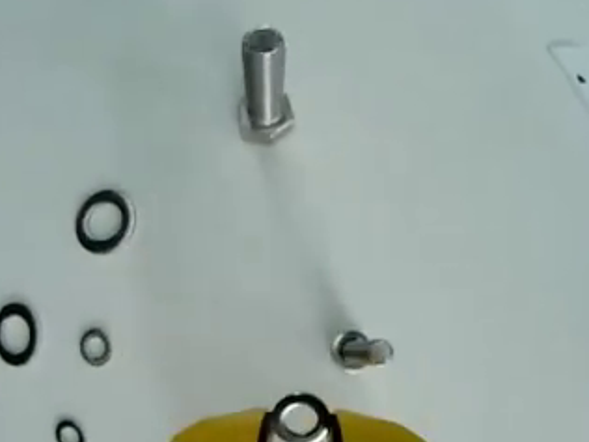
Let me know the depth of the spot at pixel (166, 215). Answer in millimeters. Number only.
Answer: 197
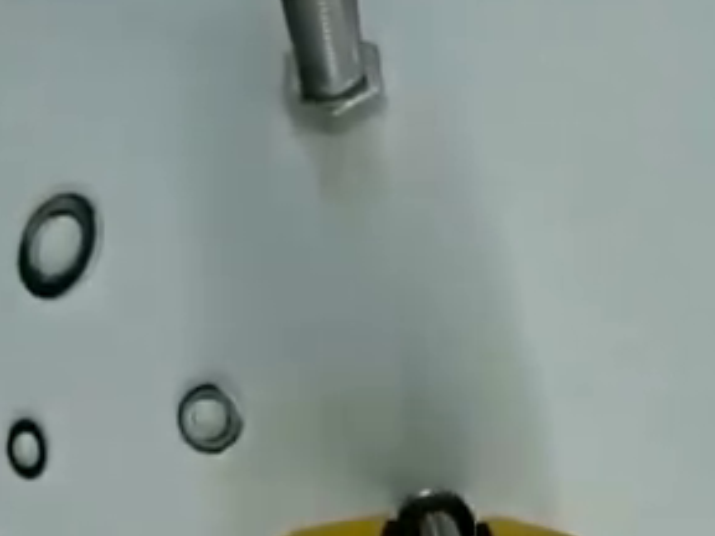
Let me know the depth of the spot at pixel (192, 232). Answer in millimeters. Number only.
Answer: 152
